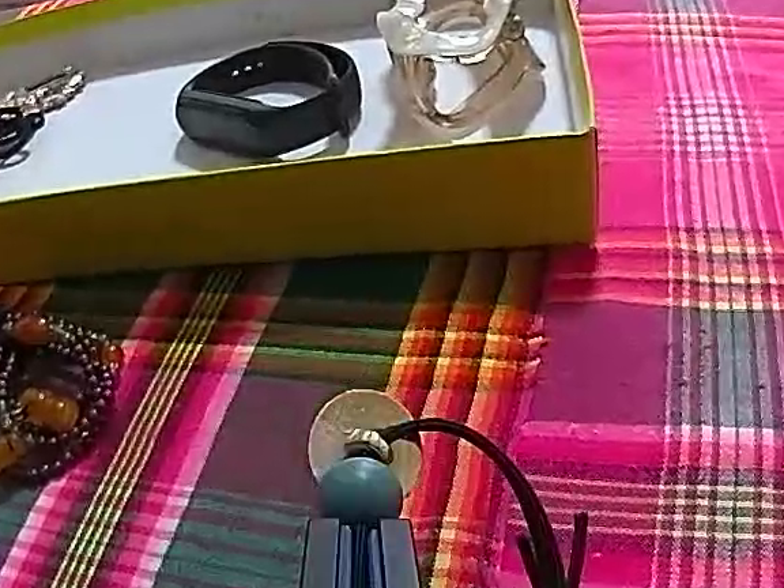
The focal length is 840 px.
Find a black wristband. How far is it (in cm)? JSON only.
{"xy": [215, 106], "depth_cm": 25.9}
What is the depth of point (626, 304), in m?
0.195
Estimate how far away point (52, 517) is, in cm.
18.4
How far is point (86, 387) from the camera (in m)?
0.202
